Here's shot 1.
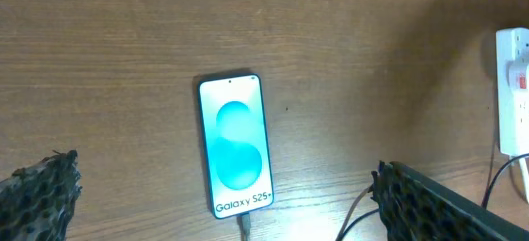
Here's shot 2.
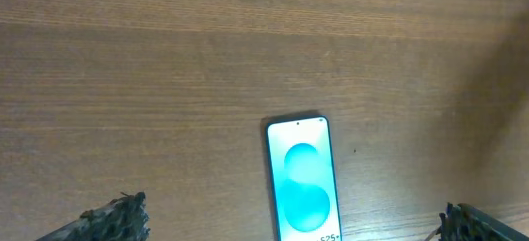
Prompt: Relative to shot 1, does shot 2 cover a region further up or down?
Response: Up.

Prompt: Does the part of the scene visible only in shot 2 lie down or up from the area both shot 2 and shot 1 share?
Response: Up.

